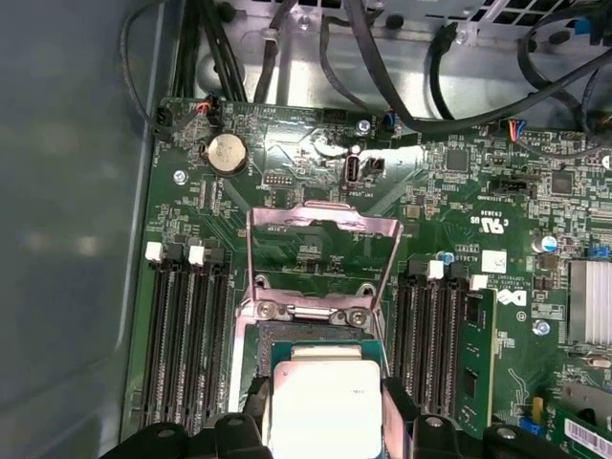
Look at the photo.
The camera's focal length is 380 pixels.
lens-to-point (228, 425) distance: 10.5 centimetres
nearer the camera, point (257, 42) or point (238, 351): point (238, 351)
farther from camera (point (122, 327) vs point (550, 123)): point (550, 123)
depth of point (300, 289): 19.8 centimetres
